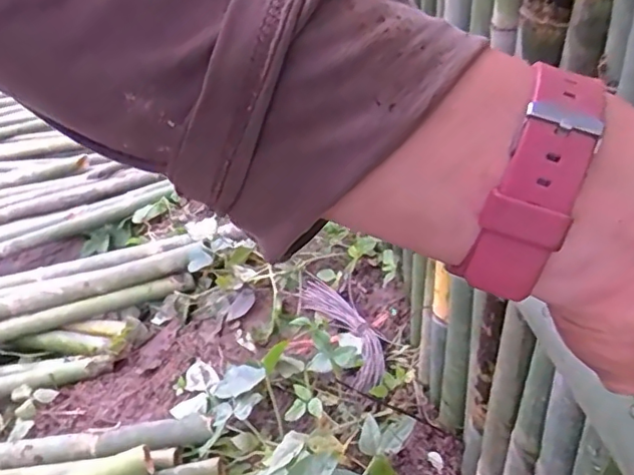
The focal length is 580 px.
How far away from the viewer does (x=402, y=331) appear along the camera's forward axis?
3.533ft

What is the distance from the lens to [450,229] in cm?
16.9

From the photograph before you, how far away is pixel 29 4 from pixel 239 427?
38.80 inches

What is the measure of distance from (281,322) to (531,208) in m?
1.11

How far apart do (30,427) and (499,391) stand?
95.1 cm

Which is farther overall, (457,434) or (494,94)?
(457,434)

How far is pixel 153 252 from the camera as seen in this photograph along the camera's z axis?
58.38 inches

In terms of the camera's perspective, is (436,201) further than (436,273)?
No

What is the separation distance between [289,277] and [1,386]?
2.155 feet

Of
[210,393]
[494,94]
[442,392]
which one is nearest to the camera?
[494,94]

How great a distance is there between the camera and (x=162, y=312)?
139.2 centimetres

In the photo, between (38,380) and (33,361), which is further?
(33,361)

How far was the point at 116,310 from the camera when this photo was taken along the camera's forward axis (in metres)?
1.42

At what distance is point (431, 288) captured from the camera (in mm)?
848

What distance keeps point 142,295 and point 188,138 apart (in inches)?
51.78

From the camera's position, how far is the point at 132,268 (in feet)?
4.67

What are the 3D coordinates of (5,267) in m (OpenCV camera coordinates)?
(-1.003, 0.095, 1.877)

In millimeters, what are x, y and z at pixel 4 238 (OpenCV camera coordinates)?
(-1010, 2, 1884)

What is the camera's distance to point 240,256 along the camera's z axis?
4.691 feet

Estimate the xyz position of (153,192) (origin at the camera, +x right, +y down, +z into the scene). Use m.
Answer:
(-0.523, -0.143, 1.871)

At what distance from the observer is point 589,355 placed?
0.19 meters

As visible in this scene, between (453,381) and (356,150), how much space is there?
2.420 ft

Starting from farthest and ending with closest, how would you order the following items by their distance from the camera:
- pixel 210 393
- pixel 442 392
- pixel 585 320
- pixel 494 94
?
pixel 210 393 → pixel 442 392 → pixel 585 320 → pixel 494 94
